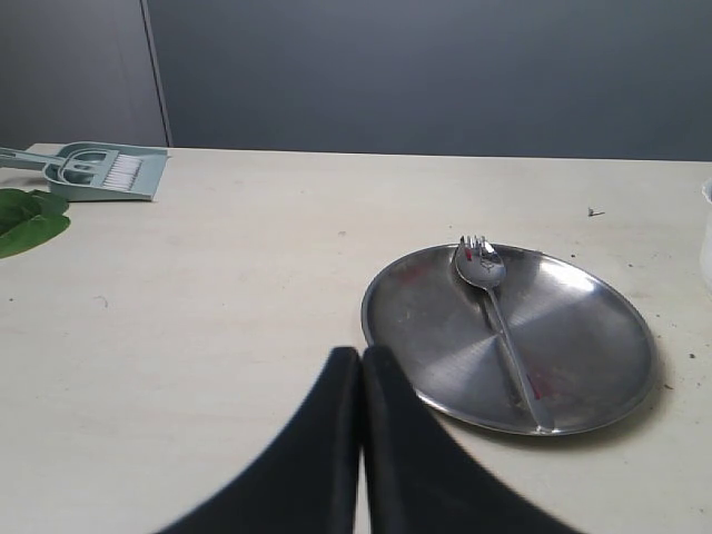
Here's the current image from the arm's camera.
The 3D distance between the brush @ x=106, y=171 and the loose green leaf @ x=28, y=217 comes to 9.9 centimeters.
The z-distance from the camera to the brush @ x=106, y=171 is 59.9 centimeters.
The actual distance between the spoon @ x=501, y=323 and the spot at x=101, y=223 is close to 38.4 centimeters.
